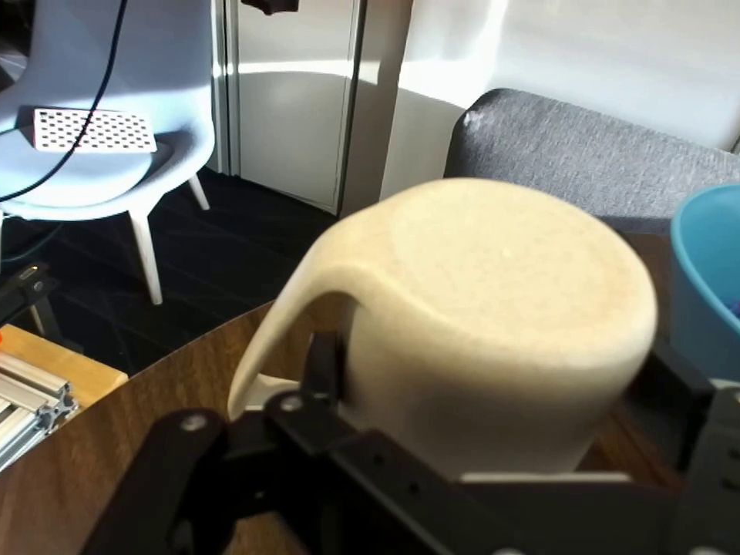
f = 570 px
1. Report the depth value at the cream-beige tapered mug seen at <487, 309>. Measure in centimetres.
I'd say 11.4 cm.
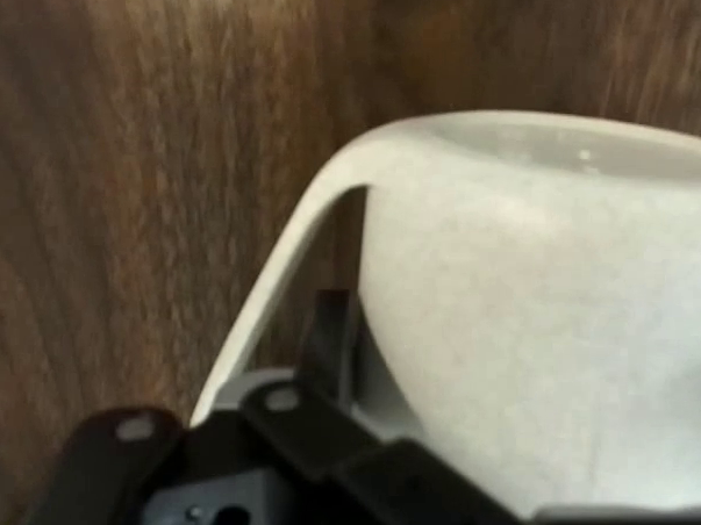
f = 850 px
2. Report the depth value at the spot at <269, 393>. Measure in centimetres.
I'd say 11.9 cm.
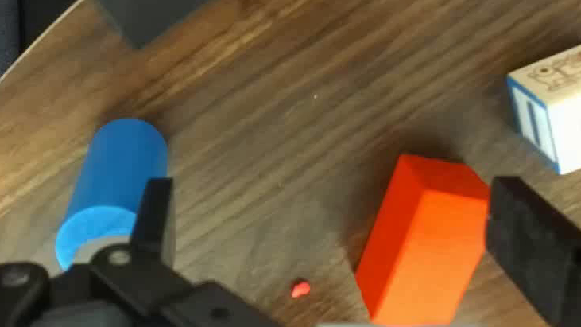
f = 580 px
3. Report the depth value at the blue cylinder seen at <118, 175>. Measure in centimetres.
I'd say 17.6 cm.
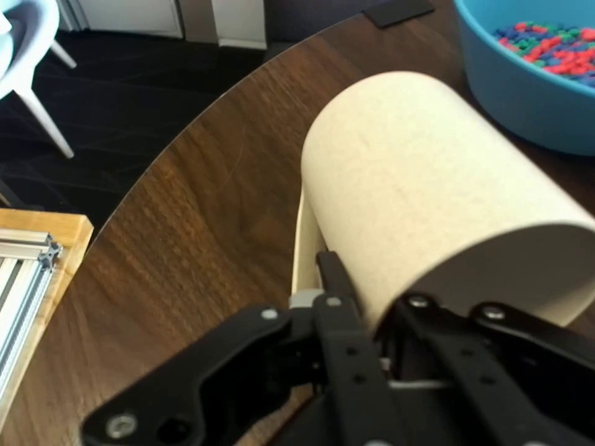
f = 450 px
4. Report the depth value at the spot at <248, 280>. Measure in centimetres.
I'd say 22.3 cm.
